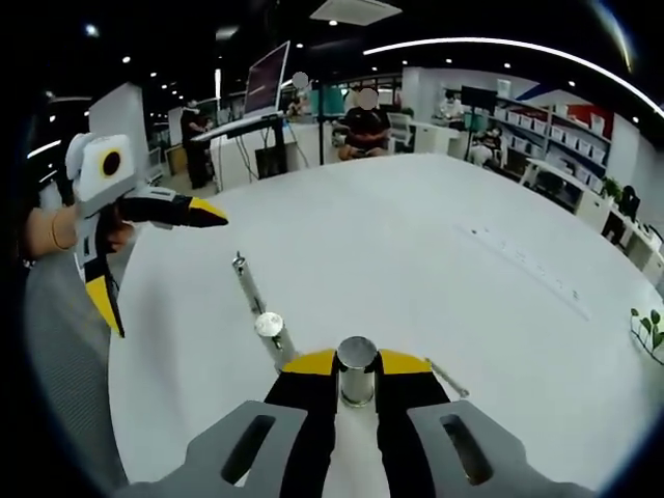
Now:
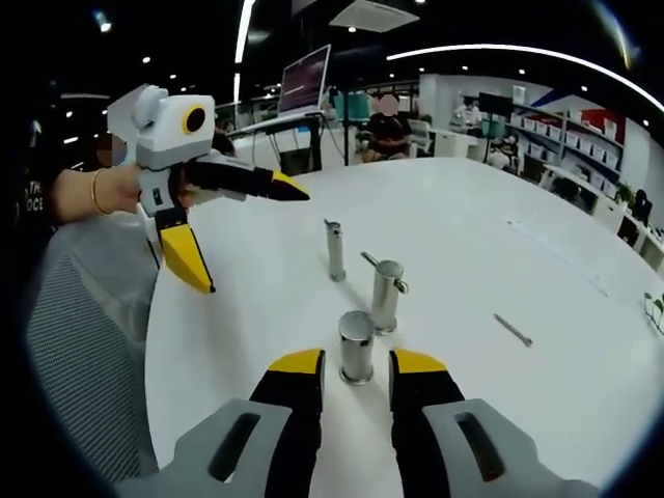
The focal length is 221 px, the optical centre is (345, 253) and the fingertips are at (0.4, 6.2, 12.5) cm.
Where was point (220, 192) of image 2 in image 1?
[150, 223]
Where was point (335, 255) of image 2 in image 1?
[249, 289]
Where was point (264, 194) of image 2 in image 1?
[185, 223]
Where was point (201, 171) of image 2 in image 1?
[130, 207]
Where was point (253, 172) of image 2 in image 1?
[173, 203]
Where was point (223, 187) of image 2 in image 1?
[151, 219]
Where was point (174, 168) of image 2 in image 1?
[103, 211]
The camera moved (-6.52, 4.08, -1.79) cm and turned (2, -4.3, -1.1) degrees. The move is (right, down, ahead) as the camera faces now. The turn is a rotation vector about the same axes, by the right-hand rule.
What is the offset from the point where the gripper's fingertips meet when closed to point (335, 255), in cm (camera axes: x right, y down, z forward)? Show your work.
Same point in image 1: (249, 289)
Lens distortion: too large to triangulate
Estimated depth ~ 21.4 cm
Right of the camera = (x - centre x) * depth / focal length = (335 - 345) * 21.4 / 221 = -1.0 cm
Down from the camera = (y - centre y) * depth / focal length = (255 - 253) * 21.4 / 221 = 0.2 cm
Offset = (right, down, depth) - fingertips = (-1.0, 0.2, 21.4) - (0.4, 6.2, 12.5) = (-1.4, -6.0, 8.9) cm
Would closing now pinch that exact spot? no
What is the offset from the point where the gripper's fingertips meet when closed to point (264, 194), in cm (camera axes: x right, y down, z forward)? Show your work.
Same point in image 1: (185, 223)
Lens distortion: too large to triangulate
Estimated depth ~ 21.6 cm
Right of the camera ~ -8.6 cm
Down from the camera ~ -6.3 cm
Offset = (right, down, depth) - fingertips = (-8.6, -6.3, 21.6) - (0.4, 6.2, 12.5) = (-9.0, -12.5, 9.1) cm
Would closing now pinch that exact spot? no
